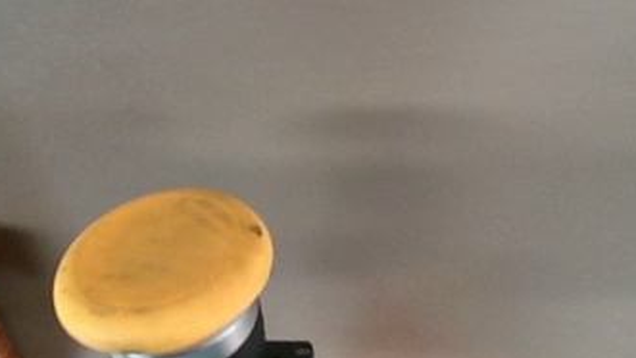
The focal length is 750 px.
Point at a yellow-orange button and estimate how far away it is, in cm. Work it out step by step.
Pixel: (164, 274)
Endpoints: (99, 219), (256, 353)
Apparent size = √((256 − 99)² + (353 − 219)²) = 206 px
True size ≈ 3.8 cm
Distance = focal length × true size ÷ apparent size = 750 × 3.8 ÷ 206 = 13.8 cm
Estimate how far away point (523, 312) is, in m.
0.202
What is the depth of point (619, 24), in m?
0.157
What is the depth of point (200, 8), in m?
0.172
